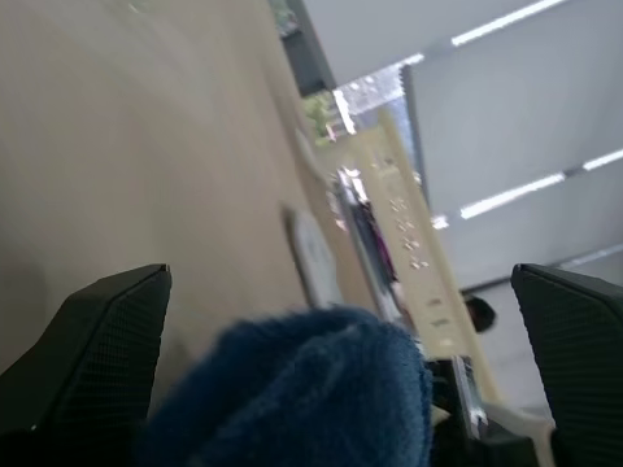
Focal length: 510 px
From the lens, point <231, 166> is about 27 centimetres away.
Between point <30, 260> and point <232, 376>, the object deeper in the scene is point <30, 260>.
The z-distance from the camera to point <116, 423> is 7 centimetres.
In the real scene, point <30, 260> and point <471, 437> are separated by 18 centimetres, point to point.
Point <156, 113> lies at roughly 19 centimetres from the camera.
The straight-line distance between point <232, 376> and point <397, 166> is 41 centimetres.
